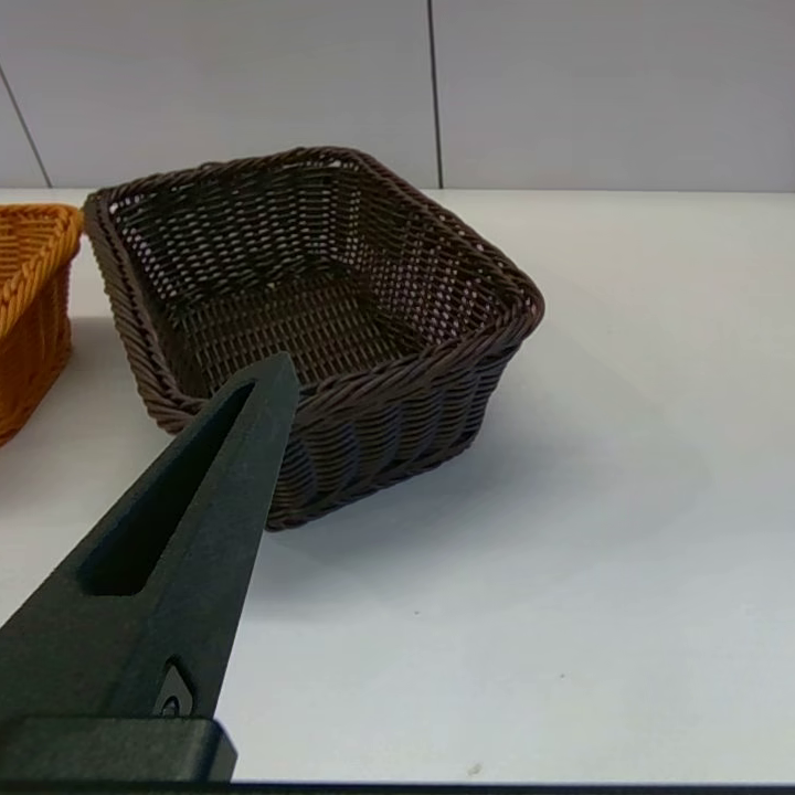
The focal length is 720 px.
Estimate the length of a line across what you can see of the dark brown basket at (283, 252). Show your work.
Real size ≈ 20.3 cm
Edge pixels: (136, 379), (499, 251)
Size in pixels = √((499 - 136)² + (379 - 251)²) = 385 px
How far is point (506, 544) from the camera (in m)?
0.375
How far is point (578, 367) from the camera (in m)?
0.493
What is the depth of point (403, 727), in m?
0.300
